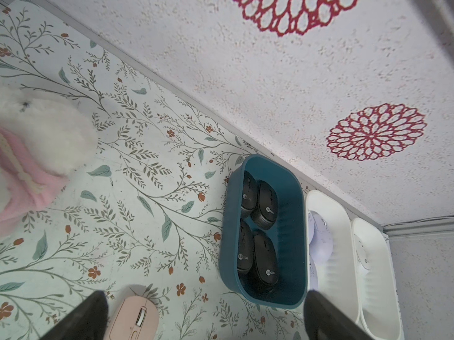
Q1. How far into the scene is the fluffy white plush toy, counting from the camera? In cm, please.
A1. 18.1 cm

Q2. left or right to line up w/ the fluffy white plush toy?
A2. left

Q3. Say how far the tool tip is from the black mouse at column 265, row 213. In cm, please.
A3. 34.5 cm

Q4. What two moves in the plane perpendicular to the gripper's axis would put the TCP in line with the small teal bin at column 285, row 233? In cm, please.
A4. right: 16.2 cm, then down: 19.6 cm

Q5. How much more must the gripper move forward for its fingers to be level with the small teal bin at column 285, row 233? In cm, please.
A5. 28.2 cm

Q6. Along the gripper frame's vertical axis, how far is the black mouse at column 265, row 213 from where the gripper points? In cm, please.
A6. down: 15.1 cm

